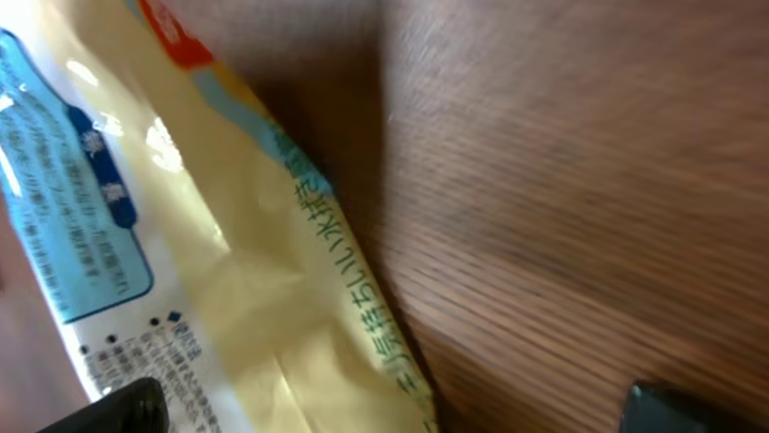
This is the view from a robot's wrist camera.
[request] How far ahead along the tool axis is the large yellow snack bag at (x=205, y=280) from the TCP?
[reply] ~2.5 cm
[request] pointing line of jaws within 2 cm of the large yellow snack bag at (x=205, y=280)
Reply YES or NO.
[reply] NO
